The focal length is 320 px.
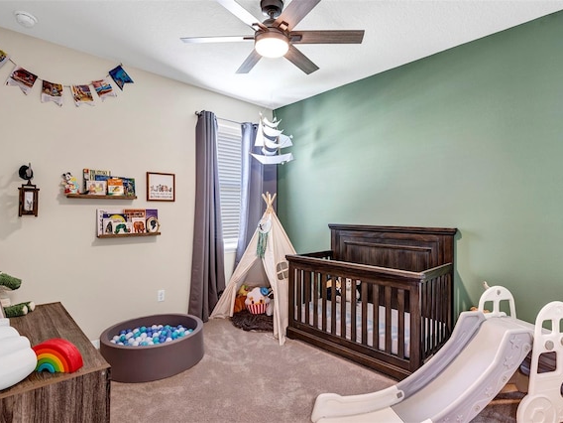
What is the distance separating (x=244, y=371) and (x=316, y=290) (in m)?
0.88

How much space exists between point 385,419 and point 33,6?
3.36 metres

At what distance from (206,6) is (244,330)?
2.73 metres

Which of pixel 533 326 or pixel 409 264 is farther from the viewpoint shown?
pixel 409 264

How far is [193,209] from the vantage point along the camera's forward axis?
342 cm

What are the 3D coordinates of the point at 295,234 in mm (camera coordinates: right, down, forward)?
(186, 295, 4001)

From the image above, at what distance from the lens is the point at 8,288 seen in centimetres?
217

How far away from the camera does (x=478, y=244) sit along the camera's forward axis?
2492 mm

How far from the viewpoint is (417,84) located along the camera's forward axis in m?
2.85

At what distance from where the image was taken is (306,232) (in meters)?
3.86

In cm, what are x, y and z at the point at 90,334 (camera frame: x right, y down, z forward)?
(-165, 106, 277)

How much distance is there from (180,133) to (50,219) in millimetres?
1415

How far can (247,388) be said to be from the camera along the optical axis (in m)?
2.13

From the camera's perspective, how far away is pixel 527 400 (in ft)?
5.37

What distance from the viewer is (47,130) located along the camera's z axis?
2.55m

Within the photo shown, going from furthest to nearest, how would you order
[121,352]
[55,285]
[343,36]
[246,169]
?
[246,169], [55,285], [121,352], [343,36]

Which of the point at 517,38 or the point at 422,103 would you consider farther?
the point at 422,103

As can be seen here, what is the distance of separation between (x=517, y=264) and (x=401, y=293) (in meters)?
0.93

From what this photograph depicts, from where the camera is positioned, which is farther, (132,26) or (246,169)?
(246,169)

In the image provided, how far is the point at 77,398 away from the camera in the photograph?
1.16 meters

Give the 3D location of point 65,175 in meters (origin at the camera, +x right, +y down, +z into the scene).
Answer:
(-1.76, -0.30, 2.61)

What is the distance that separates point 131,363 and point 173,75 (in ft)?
8.55

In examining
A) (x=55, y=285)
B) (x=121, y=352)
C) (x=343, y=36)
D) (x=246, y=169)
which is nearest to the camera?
(x=343, y=36)
